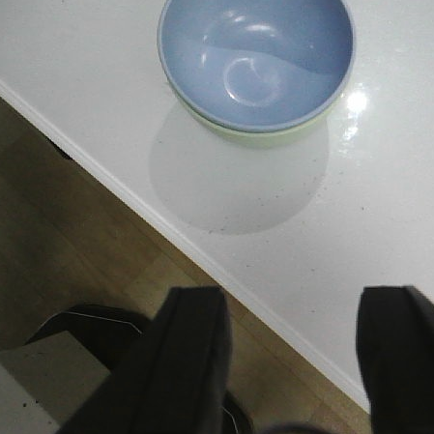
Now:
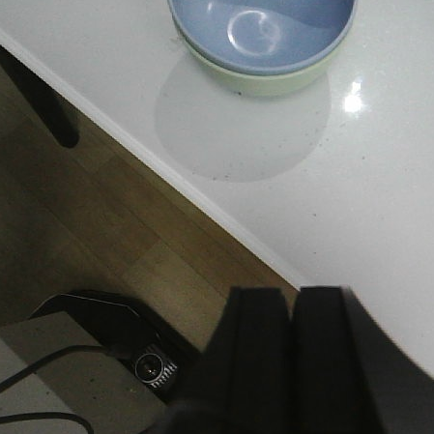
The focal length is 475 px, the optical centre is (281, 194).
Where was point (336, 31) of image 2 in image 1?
[335, 81]
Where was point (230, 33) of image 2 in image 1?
[226, 82]
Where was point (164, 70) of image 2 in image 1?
[159, 116]
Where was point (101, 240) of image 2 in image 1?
[103, 253]
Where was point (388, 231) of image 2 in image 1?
hidden
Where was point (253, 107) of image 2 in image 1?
[250, 155]
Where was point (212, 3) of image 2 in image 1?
[206, 53]
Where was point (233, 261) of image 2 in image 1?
hidden
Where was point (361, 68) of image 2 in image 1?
[360, 111]
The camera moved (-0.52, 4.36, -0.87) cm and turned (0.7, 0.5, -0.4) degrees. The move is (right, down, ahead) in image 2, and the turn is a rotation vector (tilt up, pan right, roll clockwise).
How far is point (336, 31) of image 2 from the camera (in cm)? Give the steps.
In image 1: (335, 81)
Lens distortion: small
With the camera's turn undone = (335, 81) rotated by (-0.7, -0.5, 0.4) degrees = (331, 88)
Disparity in y = 88 - 31 = 57 px
Pixels from centre = 88 - 194 = -106 px
Depth = (focal length * move down - pixels from centre * move ahead) / disparity = (475 * 4.36 - (-106) * (-0.87)) / 57 = (2071 - 92.22) / 57 = 1978.78 / 57 = 34.7 cm
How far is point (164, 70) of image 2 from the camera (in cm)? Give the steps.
In image 1: (159, 116)
Lens distortion: small
With the camera's turn undone = (159, 116) rotated by (-0.7, -0.5, 0.4) degrees = (155, 121)
Disparity in y = 121 - 70 = 51 px
Pixels from centre = 121 - 194 = -73 px
Depth = (focal length * move down - pixels from centre * move ahead) / disparity = (475 * 4.36 - (-73) * (-0.87)) / 51 = (2071 - 63.51) / 51 = 2007.49 / 51 = 39.4 cm
